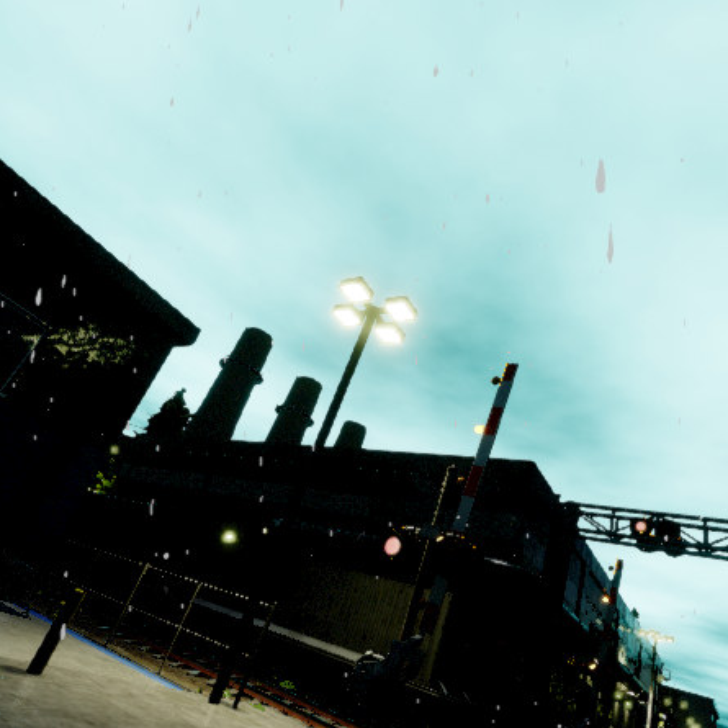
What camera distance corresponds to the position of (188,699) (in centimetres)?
945

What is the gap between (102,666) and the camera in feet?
34.1

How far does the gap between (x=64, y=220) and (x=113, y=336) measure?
4.06 metres

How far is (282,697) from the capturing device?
46.5 feet

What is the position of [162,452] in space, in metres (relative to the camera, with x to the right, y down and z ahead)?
(-13.98, 6.47, 37.33)

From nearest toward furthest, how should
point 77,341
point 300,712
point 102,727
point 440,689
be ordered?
point 102,727 → point 300,712 → point 440,689 → point 77,341

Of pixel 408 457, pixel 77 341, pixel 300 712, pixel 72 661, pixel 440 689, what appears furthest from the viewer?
pixel 408 457

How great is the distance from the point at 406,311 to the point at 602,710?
33058 mm

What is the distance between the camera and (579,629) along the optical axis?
1651cm

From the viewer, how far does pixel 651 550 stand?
16993mm

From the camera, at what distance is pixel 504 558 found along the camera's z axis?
19.7 metres

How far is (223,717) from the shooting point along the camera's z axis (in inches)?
350

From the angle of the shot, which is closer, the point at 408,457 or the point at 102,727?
the point at 102,727

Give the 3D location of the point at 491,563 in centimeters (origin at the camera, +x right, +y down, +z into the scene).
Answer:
(481, 751, 1864)

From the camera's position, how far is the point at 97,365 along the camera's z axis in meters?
18.8

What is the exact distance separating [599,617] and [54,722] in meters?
34.3

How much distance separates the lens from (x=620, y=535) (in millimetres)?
16669

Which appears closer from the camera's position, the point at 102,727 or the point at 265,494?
the point at 102,727

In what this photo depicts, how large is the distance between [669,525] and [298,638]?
41.6 feet

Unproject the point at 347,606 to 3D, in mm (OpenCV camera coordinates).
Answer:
(-487, 8233, 17045)

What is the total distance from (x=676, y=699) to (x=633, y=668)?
4772 cm

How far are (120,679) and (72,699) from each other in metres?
2.64

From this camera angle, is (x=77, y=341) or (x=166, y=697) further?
(x=77, y=341)
